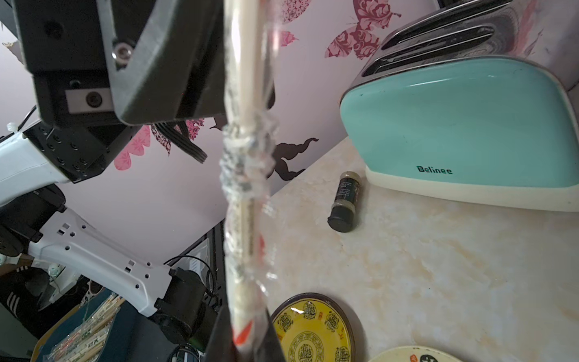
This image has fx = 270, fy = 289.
Operator: Which is at less depth: pixel (371, 211) or pixel (107, 259)?
Robot: pixel (107, 259)
Operator: Which is at less depth: pixel (61, 301) or pixel (390, 125)?
Robot: pixel (390, 125)
Operator: Which is at less depth: pixel (12, 145) or pixel (458, 104)?
Robot: pixel (12, 145)
Operator: Depth estimate for pixel (511, 235), please. I need it in cm.
Robot: 37.4 cm
